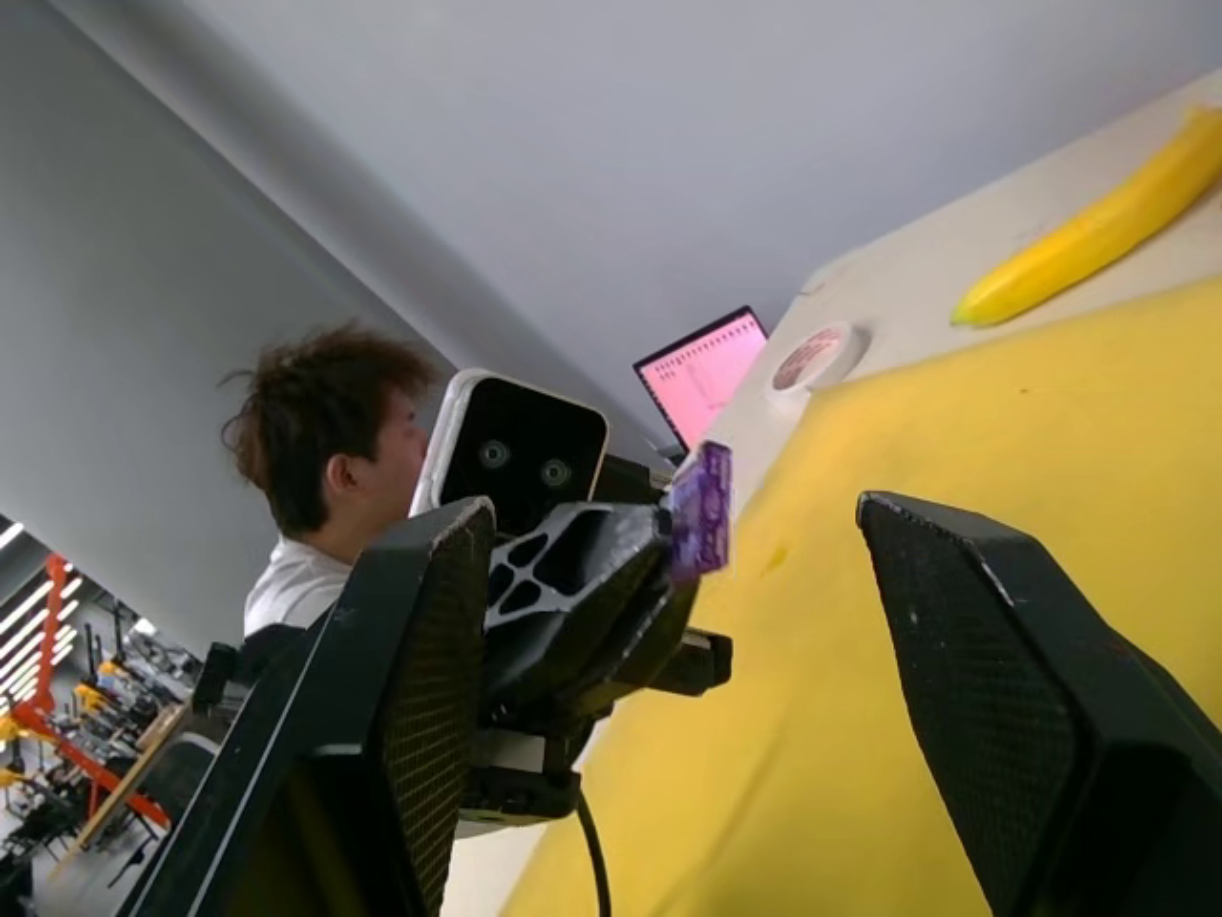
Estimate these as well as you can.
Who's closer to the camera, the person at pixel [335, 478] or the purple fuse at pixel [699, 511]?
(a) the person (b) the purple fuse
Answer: b
